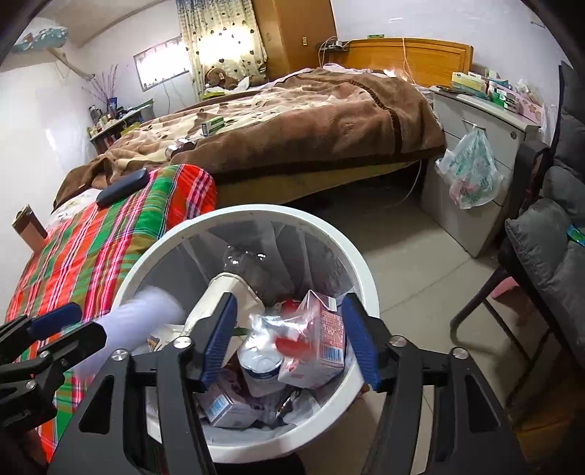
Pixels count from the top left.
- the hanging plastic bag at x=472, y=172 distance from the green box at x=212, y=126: 0.933 meters
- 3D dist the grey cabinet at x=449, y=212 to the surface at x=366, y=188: 0.441 meters
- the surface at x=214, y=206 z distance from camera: 0.525 meters
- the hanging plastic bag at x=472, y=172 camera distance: 0.509 meters
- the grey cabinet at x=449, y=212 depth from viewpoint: 0.735 meters
